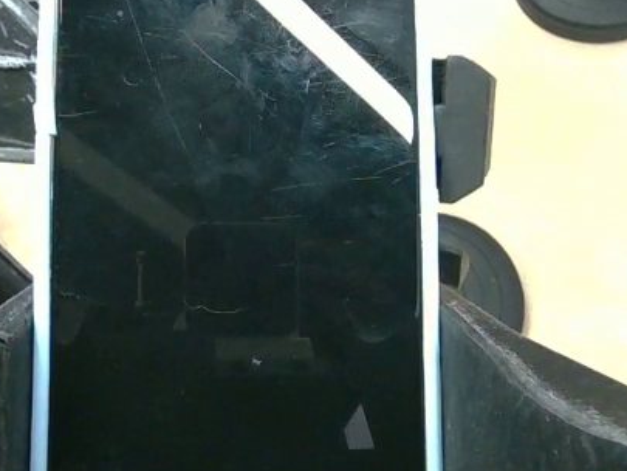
Along the camera's viewing axis, the surface at (567,388) is 9 cm out.
From where the picture was taken, the surface at (590,236) is about 40 cm away.
The real-world distance between the surface at (104,391) and the surface at (446,290) is approximately 7 cm.
From the lens, the surface at (178,433) is about 12 cm away.
In the real scene, the surface at (440,389) and the surface at (590,236) are separated by 31 cm, point to point.
Relative to the camera, the surface at (440,389) sits at a depth of 12 cm.
